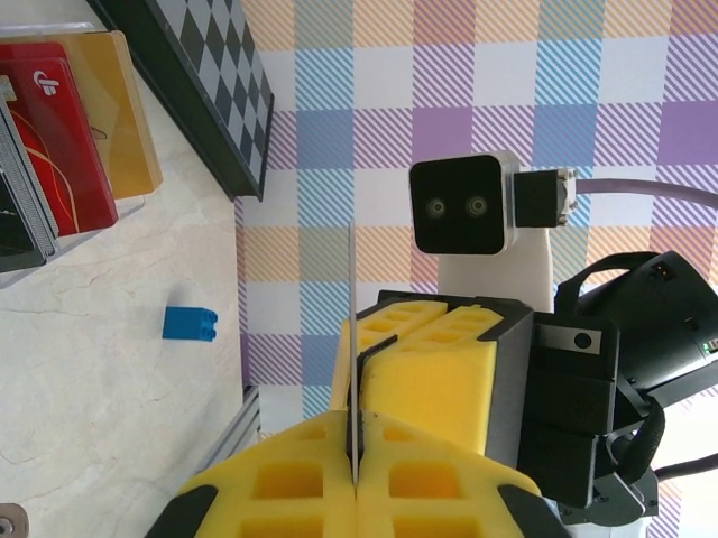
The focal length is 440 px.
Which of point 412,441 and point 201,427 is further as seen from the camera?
point 201,427

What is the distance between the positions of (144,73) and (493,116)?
473 millimetres

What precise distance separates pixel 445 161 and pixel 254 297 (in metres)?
0.57

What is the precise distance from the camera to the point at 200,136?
1.547 feet

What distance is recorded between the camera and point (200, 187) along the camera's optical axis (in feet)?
1.67

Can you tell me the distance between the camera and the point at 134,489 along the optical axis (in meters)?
0.38

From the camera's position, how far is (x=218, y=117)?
17.92 inches

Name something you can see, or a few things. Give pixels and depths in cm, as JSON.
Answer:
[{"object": "yellow-tan card", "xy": [118, 107], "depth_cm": 23.6}, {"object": "red card", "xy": [51, 112], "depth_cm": 20.9}]

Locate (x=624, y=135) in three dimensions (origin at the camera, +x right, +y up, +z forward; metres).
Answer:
(0.393, 0.196, 0.631)

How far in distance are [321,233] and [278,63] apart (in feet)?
0.87

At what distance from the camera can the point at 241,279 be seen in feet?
2.33

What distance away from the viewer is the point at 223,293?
58.5 cm

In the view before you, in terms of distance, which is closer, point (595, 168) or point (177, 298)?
point (177, 298)

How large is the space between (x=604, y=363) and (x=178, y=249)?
1.336 ft

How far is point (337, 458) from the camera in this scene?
0.226 feet

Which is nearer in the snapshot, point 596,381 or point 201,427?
point 596,381

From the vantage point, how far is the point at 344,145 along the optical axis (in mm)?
670

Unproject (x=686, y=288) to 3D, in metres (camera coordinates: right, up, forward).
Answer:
(0.156, -0.009, 0.204)
